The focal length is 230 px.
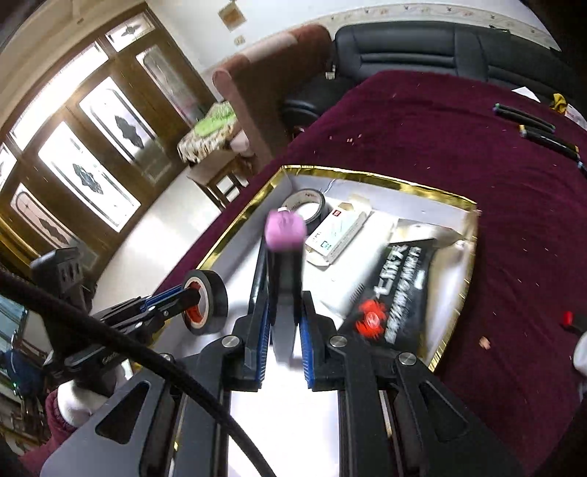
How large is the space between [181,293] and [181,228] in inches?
77.98

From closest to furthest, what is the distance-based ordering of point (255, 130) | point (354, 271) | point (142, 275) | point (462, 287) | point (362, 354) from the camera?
point (362, 354) < point (462, 287) < point (354, 271) < point (255, 130) < point (142, 275)

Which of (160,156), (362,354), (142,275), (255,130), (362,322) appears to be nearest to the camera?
(362,354)

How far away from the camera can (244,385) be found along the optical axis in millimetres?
63

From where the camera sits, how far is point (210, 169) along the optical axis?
47.63 inches

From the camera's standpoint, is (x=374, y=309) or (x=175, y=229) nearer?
(x=374, y=309)

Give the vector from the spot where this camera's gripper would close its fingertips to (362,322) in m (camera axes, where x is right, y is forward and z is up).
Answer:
(0.056, 0.017, -0.021)

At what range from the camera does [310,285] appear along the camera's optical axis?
0.678 ft

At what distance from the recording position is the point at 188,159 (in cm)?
228.2

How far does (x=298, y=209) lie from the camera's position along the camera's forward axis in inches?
10.30

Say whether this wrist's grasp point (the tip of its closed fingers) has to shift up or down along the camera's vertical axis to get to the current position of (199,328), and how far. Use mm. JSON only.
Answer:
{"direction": "down", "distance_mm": 37}

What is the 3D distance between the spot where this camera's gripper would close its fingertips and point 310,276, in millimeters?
87

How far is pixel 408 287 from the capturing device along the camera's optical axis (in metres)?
0.13

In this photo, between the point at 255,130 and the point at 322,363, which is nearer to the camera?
the point at 322,363

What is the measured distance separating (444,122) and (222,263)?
0.39 metres

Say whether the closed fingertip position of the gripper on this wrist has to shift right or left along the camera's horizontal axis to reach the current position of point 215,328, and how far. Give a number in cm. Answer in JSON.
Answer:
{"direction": "left", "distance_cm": 5.5}

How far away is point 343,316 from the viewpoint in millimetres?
164

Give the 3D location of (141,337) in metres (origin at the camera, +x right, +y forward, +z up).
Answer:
(-0.108, 0.139, -0.074)

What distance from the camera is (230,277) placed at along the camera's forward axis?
0.26m

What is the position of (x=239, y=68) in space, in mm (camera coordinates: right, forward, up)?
(-221, 912, 900)

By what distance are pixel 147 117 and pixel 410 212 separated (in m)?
3.13

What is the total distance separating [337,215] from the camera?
22.2 cm

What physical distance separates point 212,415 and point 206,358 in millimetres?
24

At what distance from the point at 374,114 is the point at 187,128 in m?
3.00

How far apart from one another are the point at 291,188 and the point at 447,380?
269 mm

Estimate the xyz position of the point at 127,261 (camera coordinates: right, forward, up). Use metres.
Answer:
(-1.779, 2.176, -0.234)

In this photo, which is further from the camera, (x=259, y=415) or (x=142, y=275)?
(x=142, y=275)
